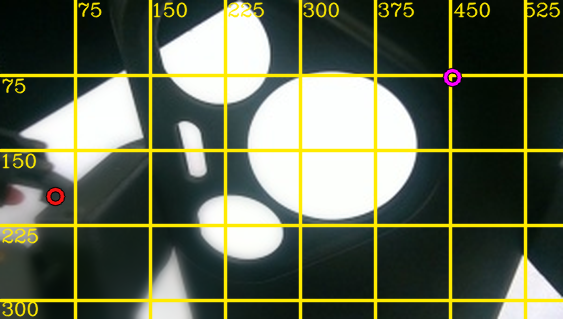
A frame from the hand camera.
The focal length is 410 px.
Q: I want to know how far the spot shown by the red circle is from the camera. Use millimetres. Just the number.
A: 302
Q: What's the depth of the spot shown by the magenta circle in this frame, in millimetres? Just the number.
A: 64
